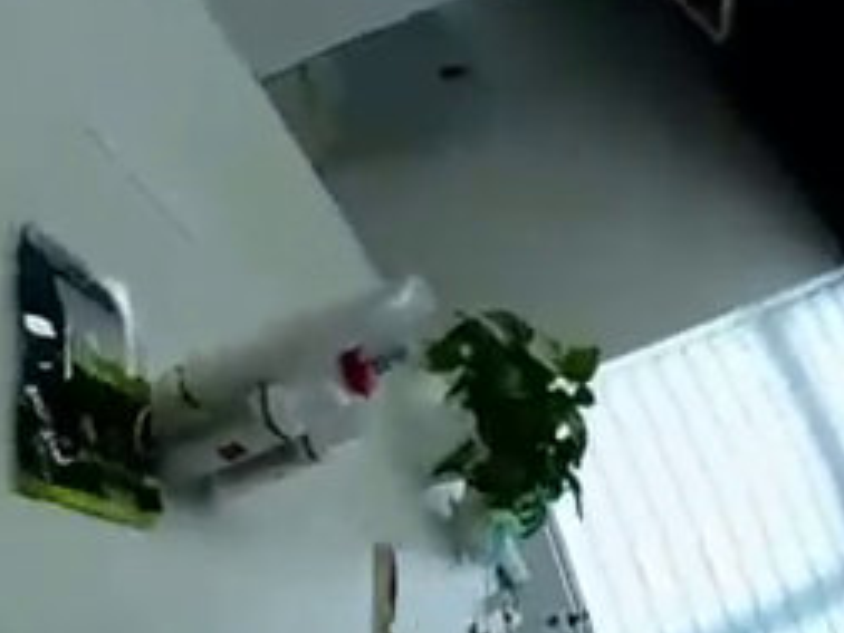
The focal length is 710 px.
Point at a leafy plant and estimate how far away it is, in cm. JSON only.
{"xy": [524, 390], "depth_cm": 116.4}
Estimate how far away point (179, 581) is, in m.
0.39
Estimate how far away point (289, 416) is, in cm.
39.7
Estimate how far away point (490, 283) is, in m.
2.98
